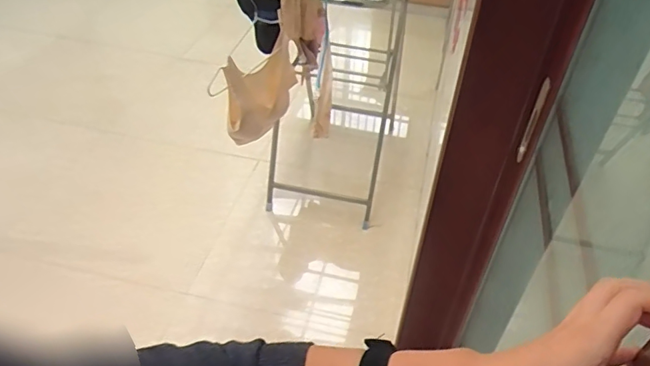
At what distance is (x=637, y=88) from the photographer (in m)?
2.108

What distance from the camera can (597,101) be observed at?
2.226 ft

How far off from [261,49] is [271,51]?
3.2cm

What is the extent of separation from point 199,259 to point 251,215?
0.275 meters

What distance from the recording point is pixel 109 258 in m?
1.950

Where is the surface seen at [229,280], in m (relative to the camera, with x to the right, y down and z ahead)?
(-0.359, 0.366, 1.851)

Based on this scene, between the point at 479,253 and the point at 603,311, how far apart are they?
2.713 feet

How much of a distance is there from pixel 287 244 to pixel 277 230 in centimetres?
9.2

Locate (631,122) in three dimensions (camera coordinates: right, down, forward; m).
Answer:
(1.399, -0.275, 2.214)

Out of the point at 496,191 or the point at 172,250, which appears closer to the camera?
the point at 496,191

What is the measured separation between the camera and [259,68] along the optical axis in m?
1.332

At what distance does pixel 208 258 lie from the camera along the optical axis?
188.5 centimetres

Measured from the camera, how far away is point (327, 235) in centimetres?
204.5

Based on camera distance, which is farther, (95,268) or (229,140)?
(229,140)

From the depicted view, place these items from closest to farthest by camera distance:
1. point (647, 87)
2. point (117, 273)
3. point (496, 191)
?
point (496, 191) → point (117, 273) → point (647, 87)

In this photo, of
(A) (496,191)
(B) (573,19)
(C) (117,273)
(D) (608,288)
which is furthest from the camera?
(C) (117,273)

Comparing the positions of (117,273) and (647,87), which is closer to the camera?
(117,273)

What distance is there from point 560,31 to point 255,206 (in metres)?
1.498

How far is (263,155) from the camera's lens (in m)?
2.312

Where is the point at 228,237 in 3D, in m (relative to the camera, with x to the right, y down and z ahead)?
(-0.403, 0.228, 2.067)

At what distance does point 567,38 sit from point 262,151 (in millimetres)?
1712

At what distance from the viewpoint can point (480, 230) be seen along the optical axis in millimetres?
1111

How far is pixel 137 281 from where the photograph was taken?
187.5cm
